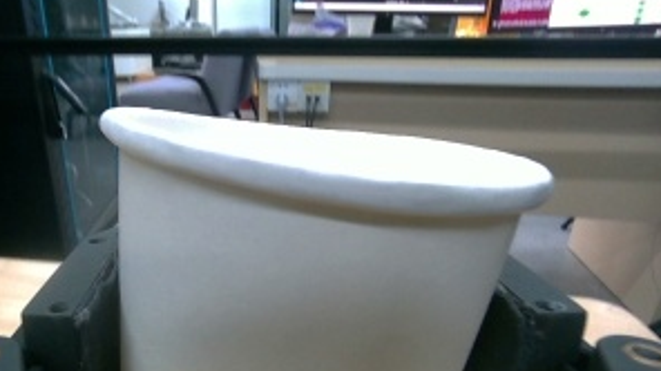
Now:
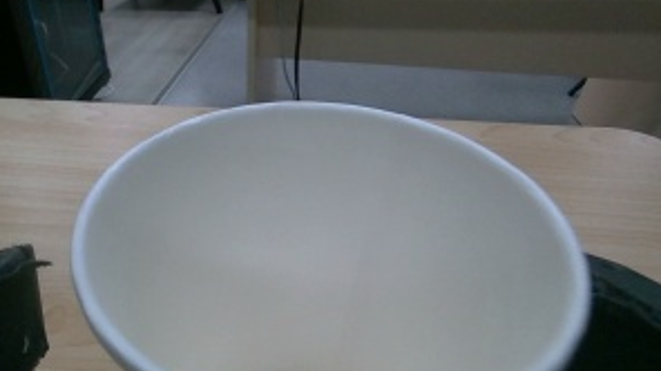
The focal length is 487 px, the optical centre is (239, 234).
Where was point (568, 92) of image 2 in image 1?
[561, 226]
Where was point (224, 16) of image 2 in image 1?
hidden
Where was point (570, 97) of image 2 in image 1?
[563, 231]
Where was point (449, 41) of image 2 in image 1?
hidden
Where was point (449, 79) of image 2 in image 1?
hidden
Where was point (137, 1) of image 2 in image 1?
hidden
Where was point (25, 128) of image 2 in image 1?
hidden
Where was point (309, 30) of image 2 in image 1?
hidden
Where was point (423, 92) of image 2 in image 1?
hidden
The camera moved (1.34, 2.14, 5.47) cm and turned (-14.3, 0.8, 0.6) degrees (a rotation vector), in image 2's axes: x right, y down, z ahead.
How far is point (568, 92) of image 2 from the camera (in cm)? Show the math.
In image 1: (561, 226)
Lens distortion: small
With the camera's turn undone = (561, 226) rotated by (14.3, -0.8, -0.6) degrees = (562, 98)
Disparity in x = 562 - 568 = -6 px, too small to triangulate
Depth by eye ≈ 201.5 cm
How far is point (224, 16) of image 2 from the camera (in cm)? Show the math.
In image 1: hidden, so can't triangulate
Depth by eye ≈ 294.0 cm
